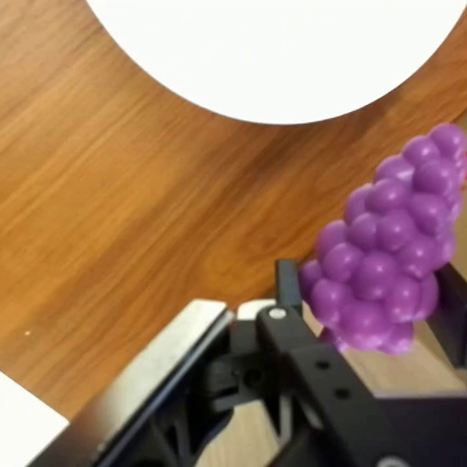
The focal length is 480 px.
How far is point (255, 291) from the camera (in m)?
0.340
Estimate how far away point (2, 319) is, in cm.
31.3
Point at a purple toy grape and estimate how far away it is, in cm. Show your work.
Pixel: (383, 248)
Edges: (344, 209), (446, 263)
Size in pixels = sqrt((446 - 344)**2 + (263 - 209)**2) = 115 px
Physical size ~ 3.8 cm
Depth = focal length * physical size / size in pixels = 480 * 3.8 / 115 = 15.9 cm
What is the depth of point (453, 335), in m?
0.141
